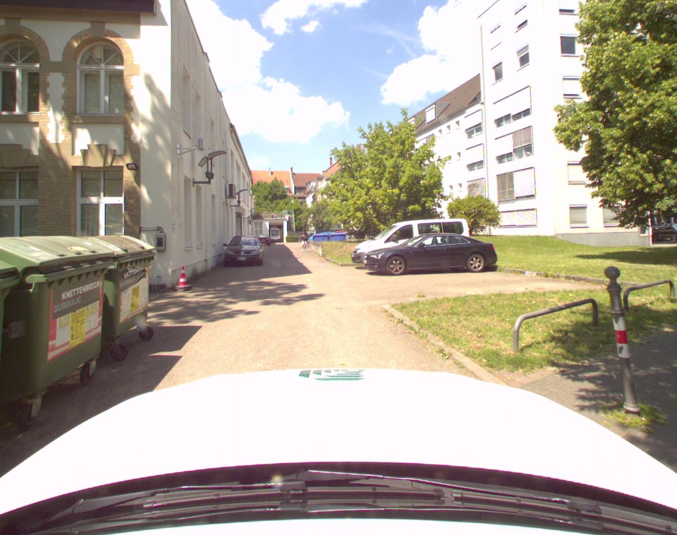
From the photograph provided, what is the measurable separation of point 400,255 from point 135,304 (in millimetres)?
9481

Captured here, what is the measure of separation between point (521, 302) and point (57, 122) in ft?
38.5

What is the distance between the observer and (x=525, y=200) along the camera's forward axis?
31404mm

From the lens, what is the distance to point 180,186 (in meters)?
11.5

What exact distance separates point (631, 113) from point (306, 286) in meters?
11.9

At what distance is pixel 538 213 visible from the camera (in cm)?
3012

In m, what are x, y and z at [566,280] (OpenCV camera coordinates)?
(5.98, 0.30, 10.97)

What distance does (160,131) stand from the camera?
10.4m

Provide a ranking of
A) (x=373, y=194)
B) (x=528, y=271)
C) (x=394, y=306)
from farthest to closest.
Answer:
(x=373, y=194)
(x=528, y=271)
(x=394, y=306)

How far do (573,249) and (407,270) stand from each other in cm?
1490

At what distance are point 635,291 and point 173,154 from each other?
436 inches

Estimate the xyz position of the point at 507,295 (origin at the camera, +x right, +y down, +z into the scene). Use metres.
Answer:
(3.16, 0.49, 7.82)

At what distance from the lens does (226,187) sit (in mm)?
22820

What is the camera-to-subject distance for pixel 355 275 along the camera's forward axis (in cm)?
1400

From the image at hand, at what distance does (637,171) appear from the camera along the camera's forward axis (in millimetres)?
13024

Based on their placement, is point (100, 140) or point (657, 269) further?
point (657, 269)

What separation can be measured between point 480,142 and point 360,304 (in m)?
32.6

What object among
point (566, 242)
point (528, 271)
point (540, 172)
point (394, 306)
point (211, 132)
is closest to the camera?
point (394, 306)

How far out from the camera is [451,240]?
15195mm

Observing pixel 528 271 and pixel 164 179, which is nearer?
pixel 164 179

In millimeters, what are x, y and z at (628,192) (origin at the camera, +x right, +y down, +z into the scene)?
(9723, -2534, 13731)

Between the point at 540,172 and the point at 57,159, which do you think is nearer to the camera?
the point at 57,159

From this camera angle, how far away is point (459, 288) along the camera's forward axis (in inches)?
391
